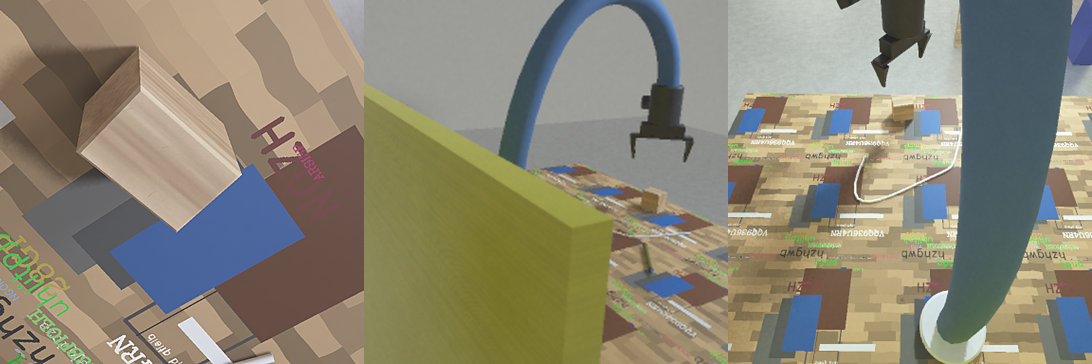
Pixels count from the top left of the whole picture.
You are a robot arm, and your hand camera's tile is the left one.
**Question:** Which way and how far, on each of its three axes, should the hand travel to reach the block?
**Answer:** Looks like 0.1 cm to the left, 0.9 cm up and 7.1 cm forward.

